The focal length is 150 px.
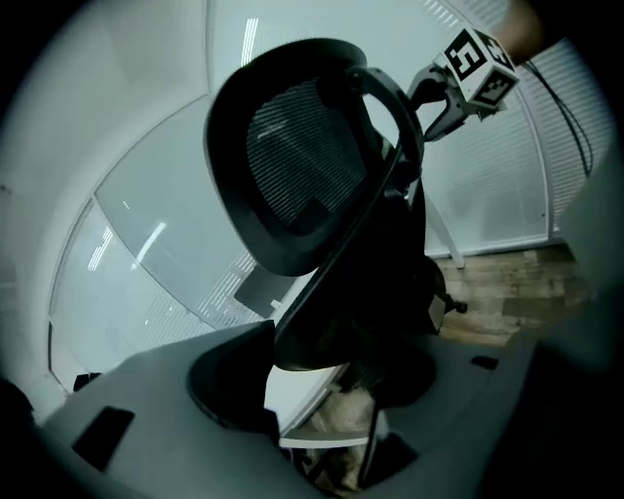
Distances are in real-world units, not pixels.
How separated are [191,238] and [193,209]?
0.181m

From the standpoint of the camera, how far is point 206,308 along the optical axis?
0.715 m

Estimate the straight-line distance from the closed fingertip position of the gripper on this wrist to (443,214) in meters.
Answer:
1.036

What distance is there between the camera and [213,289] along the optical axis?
74.1 centimetres

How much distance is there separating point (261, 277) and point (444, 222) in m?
1.187

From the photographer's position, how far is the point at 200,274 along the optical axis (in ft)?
2.370

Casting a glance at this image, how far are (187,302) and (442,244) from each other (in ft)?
5.455

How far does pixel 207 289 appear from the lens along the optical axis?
28.68 inches

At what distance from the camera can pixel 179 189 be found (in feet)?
2.314

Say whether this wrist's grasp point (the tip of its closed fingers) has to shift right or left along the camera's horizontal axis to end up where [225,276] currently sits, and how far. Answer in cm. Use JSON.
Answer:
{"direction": "left", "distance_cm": 50.9}

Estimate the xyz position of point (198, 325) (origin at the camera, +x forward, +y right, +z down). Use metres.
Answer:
(0.685, -0.672, 0.448)

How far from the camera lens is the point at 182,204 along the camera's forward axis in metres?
0.710

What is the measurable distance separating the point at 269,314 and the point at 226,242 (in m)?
0.501

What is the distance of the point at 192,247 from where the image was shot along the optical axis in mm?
719

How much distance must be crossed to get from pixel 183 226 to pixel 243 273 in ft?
1.524

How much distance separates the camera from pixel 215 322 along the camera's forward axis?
28.59 inches

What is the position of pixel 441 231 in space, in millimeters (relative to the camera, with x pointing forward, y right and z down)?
(757, 818, -114)

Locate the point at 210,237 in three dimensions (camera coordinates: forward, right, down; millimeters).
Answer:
(762, -599, -71)

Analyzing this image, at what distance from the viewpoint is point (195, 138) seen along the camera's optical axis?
74.9 cm

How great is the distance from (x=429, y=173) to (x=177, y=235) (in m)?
1.444
